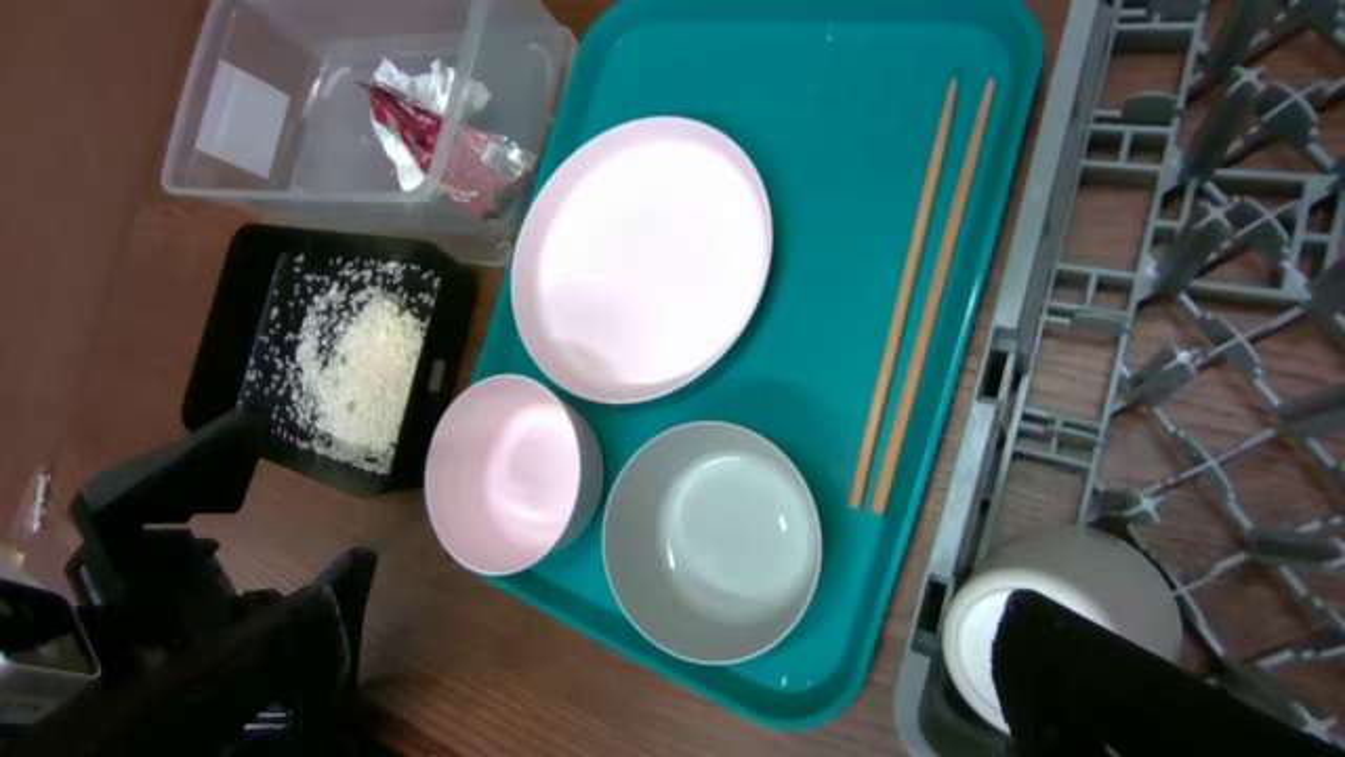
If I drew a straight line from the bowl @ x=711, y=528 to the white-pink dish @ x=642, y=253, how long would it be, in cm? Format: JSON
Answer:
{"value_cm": 17.9}
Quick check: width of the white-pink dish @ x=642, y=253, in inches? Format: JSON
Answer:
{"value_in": 7.3}
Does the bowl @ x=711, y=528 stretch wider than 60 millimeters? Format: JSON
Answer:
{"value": true}
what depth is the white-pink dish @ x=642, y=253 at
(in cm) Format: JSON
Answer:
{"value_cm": 44.2}
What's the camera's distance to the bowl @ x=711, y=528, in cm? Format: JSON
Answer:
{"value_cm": 39.0}
